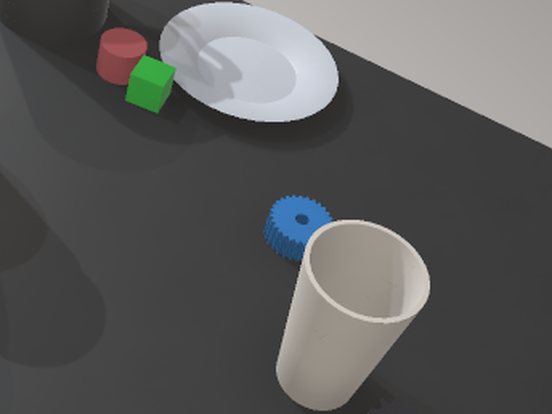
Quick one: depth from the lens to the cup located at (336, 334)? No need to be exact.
About 53 centimeters from the camera.

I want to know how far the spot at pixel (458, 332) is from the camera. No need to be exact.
It's roughly 66 centimeters from the lens.

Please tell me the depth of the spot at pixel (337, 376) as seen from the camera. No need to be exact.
Maybe 56 centimeters.

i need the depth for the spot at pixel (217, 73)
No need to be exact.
I'd estimate 77 centimeters.

